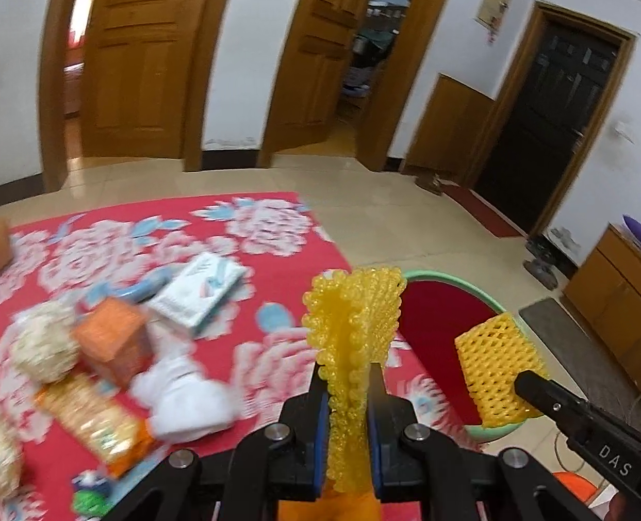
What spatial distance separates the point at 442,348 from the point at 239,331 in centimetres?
36.0

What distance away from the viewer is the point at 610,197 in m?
1.470

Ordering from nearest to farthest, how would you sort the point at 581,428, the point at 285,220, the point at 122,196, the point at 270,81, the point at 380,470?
1. the point at 380,470
2. the point at 581,428
3. the point at 285,220
4. the point at 122,196
5. the point at 270,81

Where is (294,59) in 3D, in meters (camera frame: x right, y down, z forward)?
(-0.171, -1.138, 1.526)

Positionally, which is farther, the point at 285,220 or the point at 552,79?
the point at 552,79

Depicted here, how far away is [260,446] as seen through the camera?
6.9 cm

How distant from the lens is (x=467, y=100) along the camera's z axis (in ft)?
6.952

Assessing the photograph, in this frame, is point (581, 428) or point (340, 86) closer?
point (581, 428)

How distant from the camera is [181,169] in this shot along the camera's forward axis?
1.688 m

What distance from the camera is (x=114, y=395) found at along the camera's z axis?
187mm

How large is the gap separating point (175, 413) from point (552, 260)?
2.440m

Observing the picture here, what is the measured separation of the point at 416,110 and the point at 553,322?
5.632 feet

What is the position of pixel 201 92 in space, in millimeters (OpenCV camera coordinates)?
(-648, -905, 1442)

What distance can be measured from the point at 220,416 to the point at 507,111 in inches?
119.30

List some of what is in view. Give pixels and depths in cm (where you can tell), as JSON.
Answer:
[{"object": "white crumpled tissue", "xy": [185, 403], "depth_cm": 16.3}, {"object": "white box", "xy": [200, 288], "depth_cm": 26.9}, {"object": "yellow foam fruit net", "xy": [350, 320]}, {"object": "snack wrapper", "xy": [93, 422]}, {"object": "orange carton", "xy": [114, 345], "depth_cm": 17.6}, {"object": "red flowered tablecloth", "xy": [263, 237], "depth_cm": 38.6}]

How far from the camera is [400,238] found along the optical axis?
160.0 centimetres

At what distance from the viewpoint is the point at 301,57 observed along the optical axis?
1.784 metres

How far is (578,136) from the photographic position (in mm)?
1724
